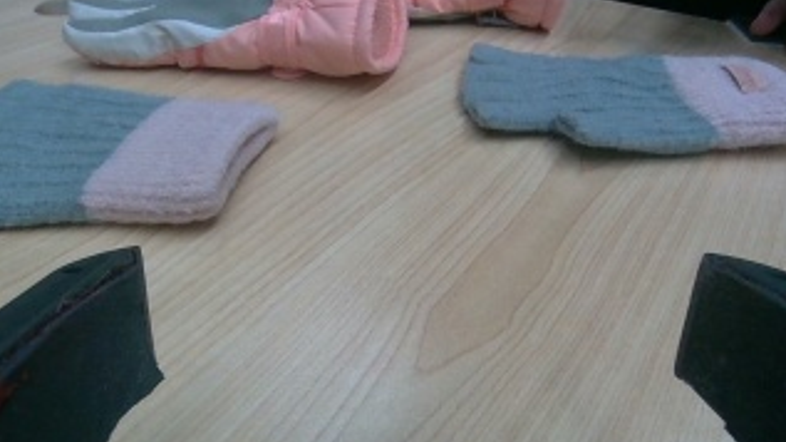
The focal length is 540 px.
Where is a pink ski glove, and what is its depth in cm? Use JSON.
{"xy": [264, 8], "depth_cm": 28.4}
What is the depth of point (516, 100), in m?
0.260
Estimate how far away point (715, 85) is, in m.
0.258
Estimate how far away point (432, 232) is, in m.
0.200
